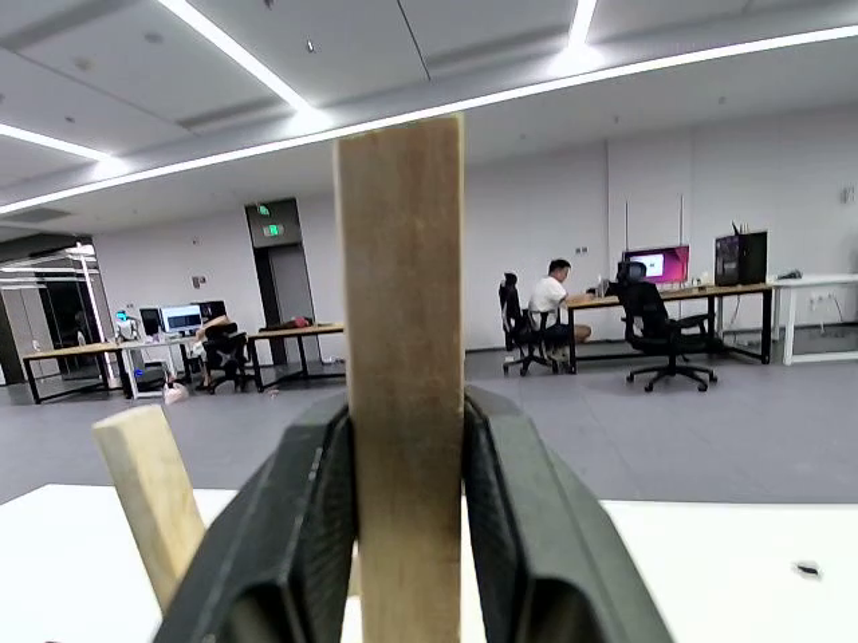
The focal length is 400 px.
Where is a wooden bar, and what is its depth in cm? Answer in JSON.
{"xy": [400, 177], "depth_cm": 7.6}
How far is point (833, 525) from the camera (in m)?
0.366
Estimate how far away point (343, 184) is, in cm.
7.7
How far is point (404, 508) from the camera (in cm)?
8.5
